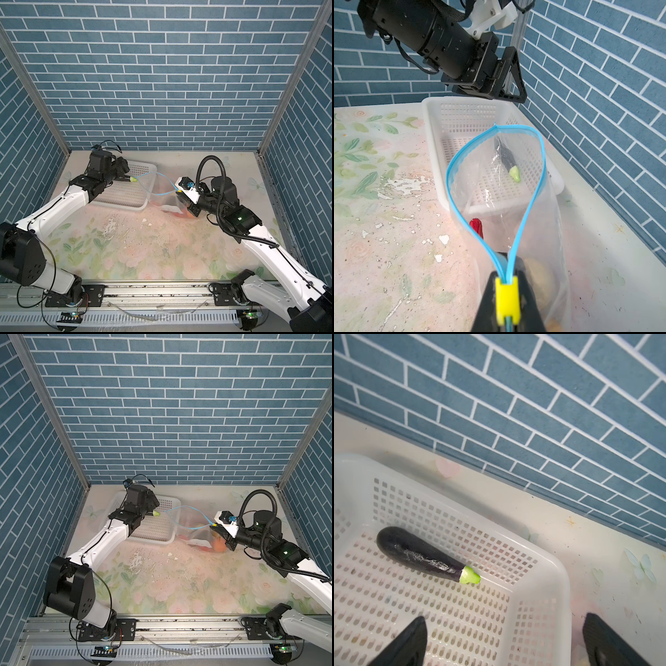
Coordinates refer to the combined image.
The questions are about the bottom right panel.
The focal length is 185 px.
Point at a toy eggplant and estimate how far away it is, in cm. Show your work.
Position in the image: (419, 554)
Edge pixels: (378, 533), (472, 583)
Size in pixels = sqrt((472 - 378)^2 + (583 - 533)^2) = 106 px
Real size ≈ 15.4 cm
Depth = focal length * real size / size in pixels = 185 * 15.4 / 106 = 26.9 cm
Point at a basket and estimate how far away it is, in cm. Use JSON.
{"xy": [533, 627], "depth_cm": 26.8}
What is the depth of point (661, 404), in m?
0.307
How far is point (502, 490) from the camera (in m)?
0.437
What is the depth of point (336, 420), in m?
0.350
